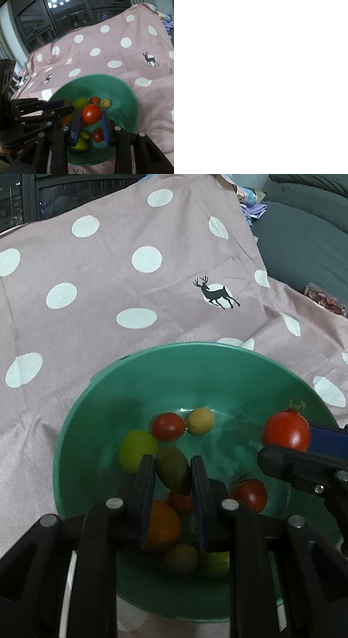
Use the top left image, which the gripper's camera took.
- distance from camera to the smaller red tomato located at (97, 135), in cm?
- That's 14.6 cm.
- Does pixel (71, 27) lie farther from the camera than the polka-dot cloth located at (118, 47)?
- Yes
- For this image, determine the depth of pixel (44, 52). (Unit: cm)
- About 60.2 cm.
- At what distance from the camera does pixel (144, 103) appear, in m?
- Around 0.185 m.
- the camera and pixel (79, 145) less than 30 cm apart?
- Yes
